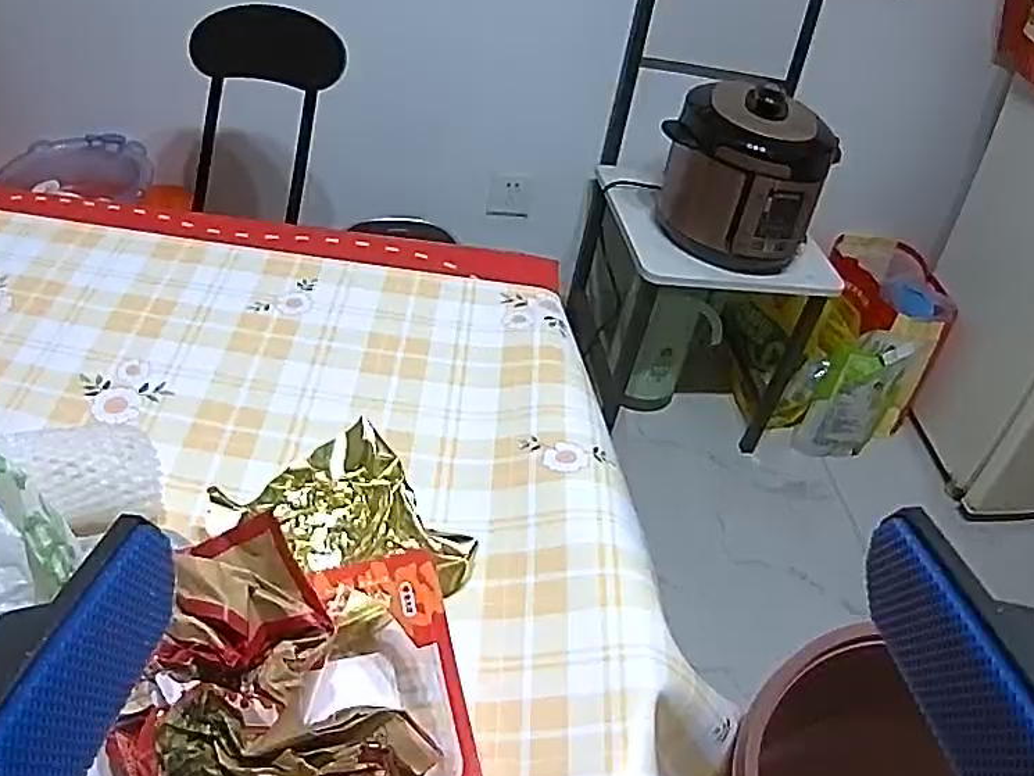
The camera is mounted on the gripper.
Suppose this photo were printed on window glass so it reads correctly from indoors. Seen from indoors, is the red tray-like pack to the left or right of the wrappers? Right.
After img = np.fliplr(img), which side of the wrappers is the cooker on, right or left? Left.
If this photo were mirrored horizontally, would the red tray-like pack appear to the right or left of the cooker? Right.
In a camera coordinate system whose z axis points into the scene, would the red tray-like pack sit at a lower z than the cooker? Yes.
